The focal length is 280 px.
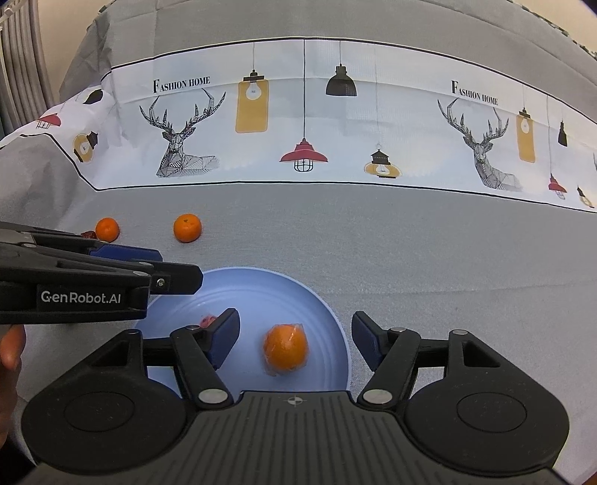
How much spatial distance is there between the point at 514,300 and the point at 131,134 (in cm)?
75.7

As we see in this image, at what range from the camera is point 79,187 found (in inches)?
16.07

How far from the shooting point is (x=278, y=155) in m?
0.476

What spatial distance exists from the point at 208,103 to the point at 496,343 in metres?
0.610

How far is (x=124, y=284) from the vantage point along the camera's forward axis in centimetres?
9.9

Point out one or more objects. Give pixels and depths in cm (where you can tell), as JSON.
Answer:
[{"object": "blue plate", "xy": [258, 284], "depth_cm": 27.8}, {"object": "small wrapped red fruit", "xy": [208, 321]}, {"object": "wrapped orange", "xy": [286, 349], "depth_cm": 21.1}]

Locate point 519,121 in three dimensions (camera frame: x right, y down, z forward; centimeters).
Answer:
(51.6, -29.7, 43.9)

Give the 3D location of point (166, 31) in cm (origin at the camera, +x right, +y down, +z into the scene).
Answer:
(-27.5, -46.4, 40.6)

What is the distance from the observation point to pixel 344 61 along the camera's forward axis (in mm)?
439

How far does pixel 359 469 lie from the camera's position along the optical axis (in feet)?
0.120

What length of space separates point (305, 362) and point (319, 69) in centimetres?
49.3

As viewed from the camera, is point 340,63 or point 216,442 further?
point 340,63

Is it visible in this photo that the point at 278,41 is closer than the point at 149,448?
No

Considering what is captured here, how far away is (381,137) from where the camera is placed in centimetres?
47.6

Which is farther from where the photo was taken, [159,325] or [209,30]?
[209,30]

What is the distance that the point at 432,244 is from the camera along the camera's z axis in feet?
1.110

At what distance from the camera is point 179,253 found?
33.6 cm

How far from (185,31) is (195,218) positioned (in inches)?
16.86
